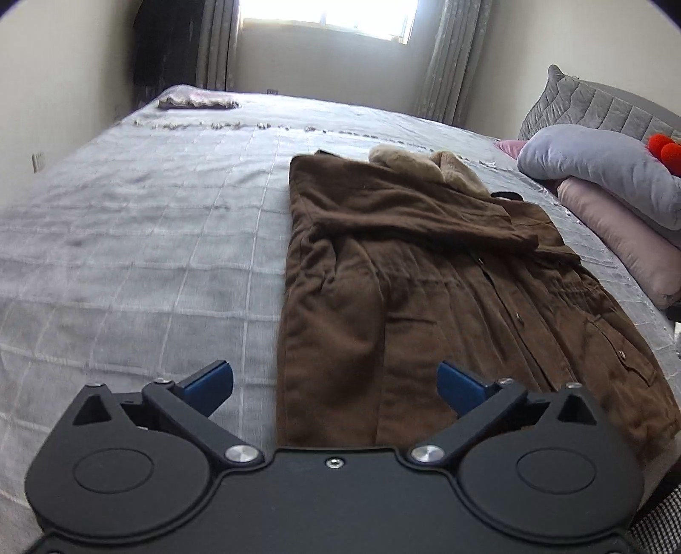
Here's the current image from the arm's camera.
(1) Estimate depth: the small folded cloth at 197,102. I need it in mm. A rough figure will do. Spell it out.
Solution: Nine hundred forty-eight millimetres
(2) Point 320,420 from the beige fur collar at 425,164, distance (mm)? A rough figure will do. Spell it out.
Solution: Four hundred ninety-six millimetres
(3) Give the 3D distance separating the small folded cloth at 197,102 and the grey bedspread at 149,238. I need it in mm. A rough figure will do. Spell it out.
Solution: Nine hundred four millimetres
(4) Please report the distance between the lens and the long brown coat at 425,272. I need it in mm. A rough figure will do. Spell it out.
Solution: Three hundred fifty-five millimetres
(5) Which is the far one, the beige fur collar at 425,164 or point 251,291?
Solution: The beige fur collar at 425,164
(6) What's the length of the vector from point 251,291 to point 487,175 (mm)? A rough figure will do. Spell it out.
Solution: Eight hundred eighty-nine millimetres
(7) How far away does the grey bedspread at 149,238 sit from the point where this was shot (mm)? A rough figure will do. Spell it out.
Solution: Three hundred fifty-one millimetres
